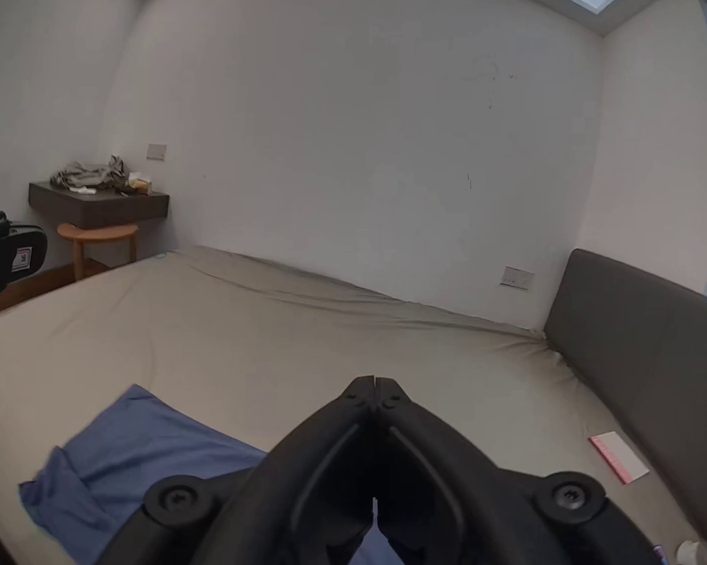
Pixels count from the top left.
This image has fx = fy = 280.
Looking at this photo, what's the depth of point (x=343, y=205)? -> approximately 52.0 inches
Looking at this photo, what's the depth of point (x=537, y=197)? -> approximately 45.8 inches
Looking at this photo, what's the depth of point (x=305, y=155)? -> approximately 50.3 inches
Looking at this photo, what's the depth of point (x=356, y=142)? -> approximately 48.3 inches
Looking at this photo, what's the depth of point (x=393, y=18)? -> approximately 39.6 inches
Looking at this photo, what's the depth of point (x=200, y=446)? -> approximately 16.6 inches
